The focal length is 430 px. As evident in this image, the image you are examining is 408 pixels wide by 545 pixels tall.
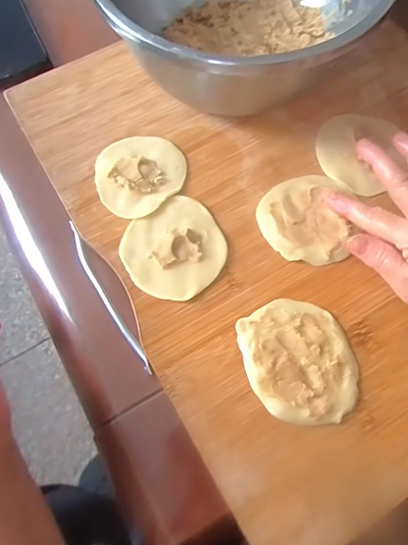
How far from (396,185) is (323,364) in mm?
143

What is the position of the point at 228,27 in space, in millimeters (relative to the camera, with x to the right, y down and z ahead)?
(23, -232, 400)

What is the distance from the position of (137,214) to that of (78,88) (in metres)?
0.148

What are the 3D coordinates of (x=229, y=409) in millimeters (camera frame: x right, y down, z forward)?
(17, 93, 298)

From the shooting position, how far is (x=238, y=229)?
1.126 ft

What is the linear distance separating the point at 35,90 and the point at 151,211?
17.0 centimetres

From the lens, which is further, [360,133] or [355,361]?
[360,133]

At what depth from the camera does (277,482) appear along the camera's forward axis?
0.933ft

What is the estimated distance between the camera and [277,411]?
294 millimetres

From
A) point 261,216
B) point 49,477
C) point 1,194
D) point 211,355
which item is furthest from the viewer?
point 49,477

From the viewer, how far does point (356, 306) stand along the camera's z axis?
12.74 inches

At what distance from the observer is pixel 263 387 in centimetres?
29.8

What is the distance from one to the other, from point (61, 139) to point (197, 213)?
14.2 centimetres

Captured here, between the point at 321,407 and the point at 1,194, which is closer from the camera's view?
the point at 321,407

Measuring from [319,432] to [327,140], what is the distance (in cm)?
23.5

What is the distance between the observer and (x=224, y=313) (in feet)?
1.050

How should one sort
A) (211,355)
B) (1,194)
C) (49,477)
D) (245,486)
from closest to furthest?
1. (245,486)
2. (211,355)
3. (1,194)
4. (49,477)

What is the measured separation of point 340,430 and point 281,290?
104mm

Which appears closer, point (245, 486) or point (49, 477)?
point (245, 486)

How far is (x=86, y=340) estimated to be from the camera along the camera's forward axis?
0.346 meters

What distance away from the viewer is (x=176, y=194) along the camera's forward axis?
35.3 centimetres

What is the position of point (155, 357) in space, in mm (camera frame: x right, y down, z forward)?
(-35, 60, 308)

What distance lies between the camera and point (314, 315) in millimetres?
316
